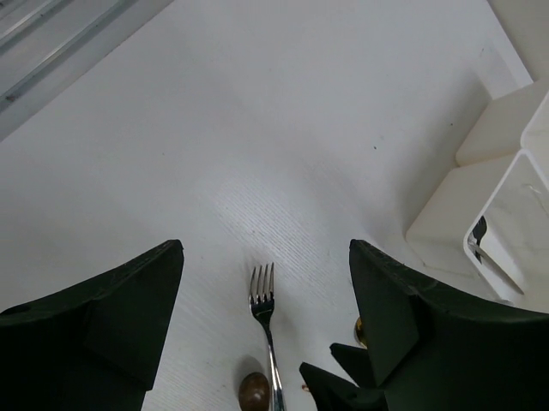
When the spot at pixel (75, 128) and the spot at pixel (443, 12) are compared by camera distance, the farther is the spot at pixel (443, 12).
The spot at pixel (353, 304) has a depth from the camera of 37.9cm.
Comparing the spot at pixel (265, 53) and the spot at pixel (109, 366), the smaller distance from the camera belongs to the spot at pixel (109, 366).
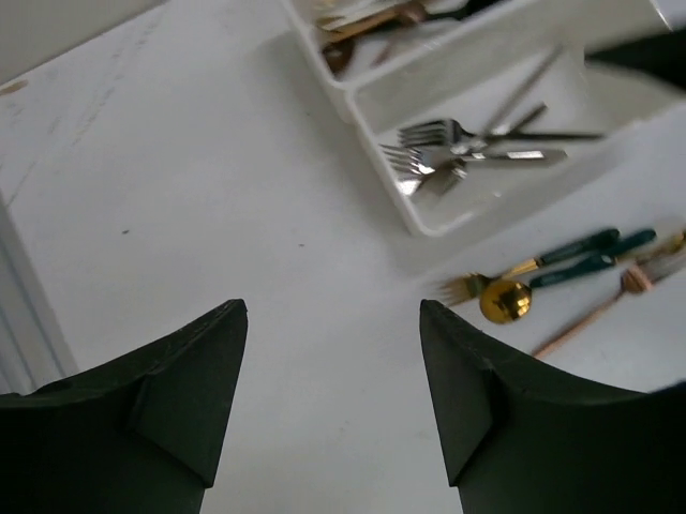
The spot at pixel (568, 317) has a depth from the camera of 40.0cm.
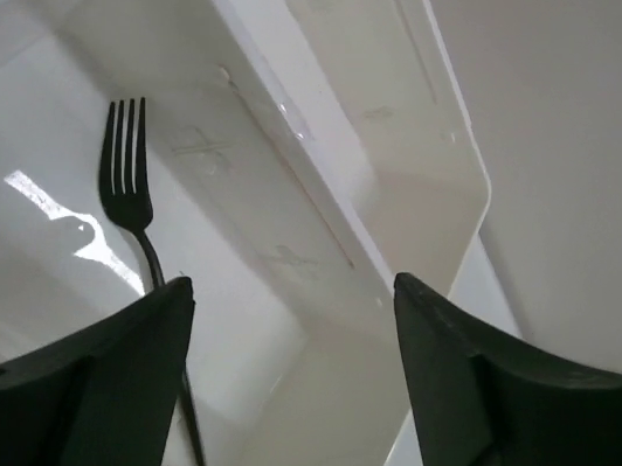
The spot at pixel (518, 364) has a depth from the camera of 7.5cm.
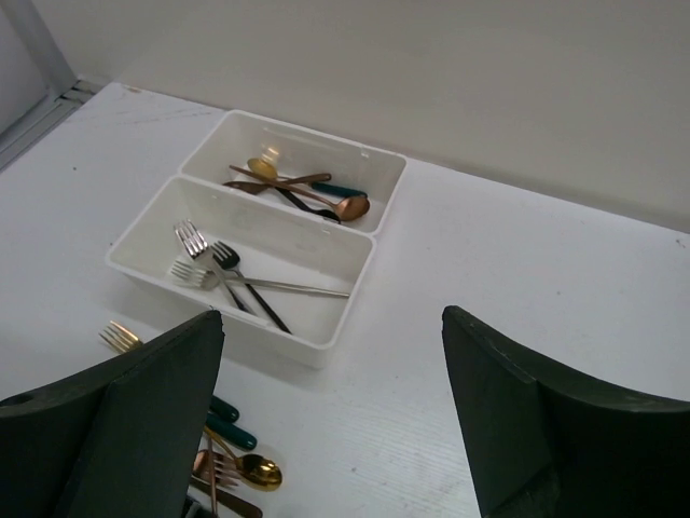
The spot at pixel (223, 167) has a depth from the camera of 60.9cm.
